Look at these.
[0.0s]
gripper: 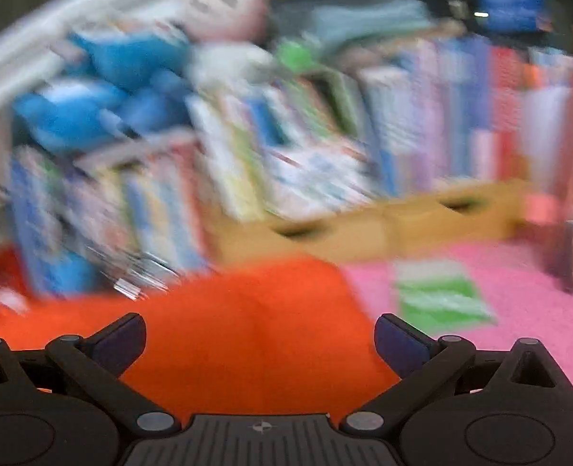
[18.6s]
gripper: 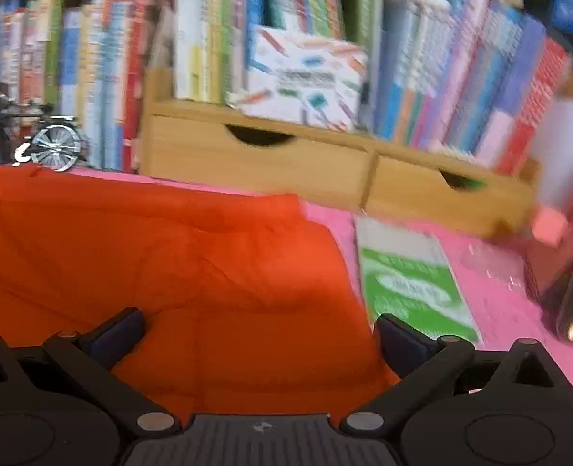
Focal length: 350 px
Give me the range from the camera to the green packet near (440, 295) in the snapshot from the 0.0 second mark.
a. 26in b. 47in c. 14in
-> c. 14in
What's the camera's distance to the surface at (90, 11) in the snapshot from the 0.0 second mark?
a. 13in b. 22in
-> b. 22in
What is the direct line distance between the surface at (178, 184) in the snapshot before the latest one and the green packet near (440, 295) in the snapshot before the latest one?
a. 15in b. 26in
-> a. 15in
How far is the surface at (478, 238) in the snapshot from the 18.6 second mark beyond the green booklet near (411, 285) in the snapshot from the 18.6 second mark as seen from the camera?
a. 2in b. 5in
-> b. 5in
